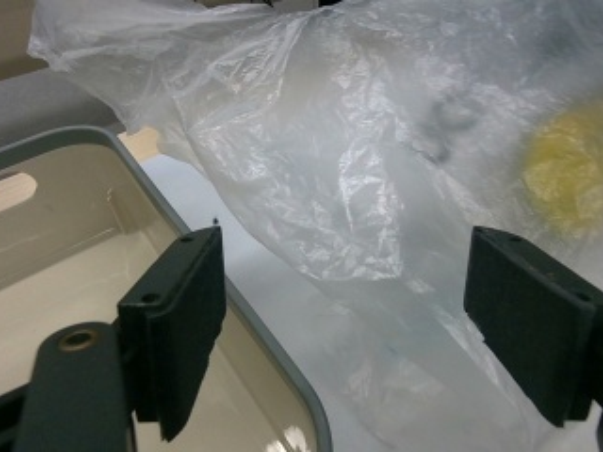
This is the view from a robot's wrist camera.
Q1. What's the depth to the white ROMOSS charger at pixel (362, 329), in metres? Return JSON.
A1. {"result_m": null}

Q2. Out of point (240, 257) and point (600, 339), which is closer in? Return JSON.
A2. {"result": "point (600, 339)"}

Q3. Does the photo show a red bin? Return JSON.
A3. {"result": false}

Q4. What depth does the camera see point (136, 341) at, in metres? Return JSON.
A4. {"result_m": 0.069}

Q5. Locate the bin and estimate the distance from the camera (metres). Return JSON.
A5. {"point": [10, 161], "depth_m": 0.252}

